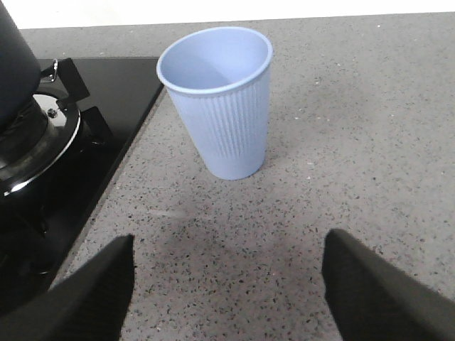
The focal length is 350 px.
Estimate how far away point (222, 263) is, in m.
0.255
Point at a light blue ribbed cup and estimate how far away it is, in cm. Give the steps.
Position in the image: (214, 71)
Endpoints: (207, 166), (216, 27)
Apparent size = sqrt((216 - 207)^2 + (166 - 27)^2) = 139 px
Actual size: about 11.3 cm
Depth = focal length * actual size / apparent size = 350 * 11.3 / 139 = 28.5 cm
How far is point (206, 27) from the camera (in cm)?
51.4
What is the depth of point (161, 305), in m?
0.241
